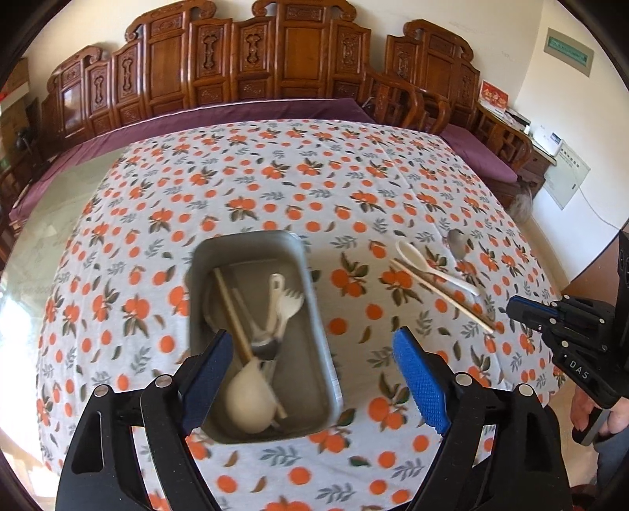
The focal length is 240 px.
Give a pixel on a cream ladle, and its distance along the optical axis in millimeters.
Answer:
(248, 401), 182 millimeters

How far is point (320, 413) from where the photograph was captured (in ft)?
0.689

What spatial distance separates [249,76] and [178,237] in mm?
1075

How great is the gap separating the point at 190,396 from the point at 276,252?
233mm

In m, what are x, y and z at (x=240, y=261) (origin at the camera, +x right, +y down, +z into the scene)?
(-0.093, -0.008, 0.292)

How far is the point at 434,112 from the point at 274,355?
111.5cm

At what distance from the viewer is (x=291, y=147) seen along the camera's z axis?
0.478m

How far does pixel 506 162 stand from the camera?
0.971 meters

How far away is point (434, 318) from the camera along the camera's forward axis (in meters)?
0.282

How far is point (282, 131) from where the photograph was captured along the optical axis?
1.722ft

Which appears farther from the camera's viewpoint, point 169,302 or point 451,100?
point 451,100

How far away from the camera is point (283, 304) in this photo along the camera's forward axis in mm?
252

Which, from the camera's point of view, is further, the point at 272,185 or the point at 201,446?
the point at 272,185

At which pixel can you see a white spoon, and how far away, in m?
(425, 263), 0.326 m

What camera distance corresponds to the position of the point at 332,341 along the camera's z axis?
0.257 m

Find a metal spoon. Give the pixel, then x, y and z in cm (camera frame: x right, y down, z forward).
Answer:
[457, 241], at (24.0, -4.4, 35.3)

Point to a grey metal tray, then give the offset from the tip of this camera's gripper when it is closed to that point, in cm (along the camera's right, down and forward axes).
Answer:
(315, 307), offset (0.1, 0.2, 9.4)

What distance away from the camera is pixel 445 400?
65 mm

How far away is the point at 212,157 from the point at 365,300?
0.417m

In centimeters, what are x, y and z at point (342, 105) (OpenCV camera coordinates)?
(13.5, -77.9, 96.9)
